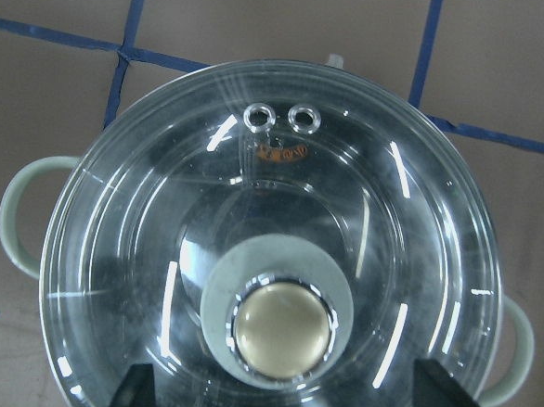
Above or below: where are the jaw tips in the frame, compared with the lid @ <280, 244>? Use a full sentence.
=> In the frame, the jaw tips are below the lid @ <280, 244>.
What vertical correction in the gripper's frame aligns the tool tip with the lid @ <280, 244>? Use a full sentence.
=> The gripper's vertical error to the lid @ <280, 244>, expressed in its own frame, is 0.043 metres up.
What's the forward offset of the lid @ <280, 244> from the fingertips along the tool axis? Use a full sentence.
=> In the gripper's forward direction, the gap from the tips to the lid @ <280, 244> measures 0.027 metres.
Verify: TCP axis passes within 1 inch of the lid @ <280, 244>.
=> Nope
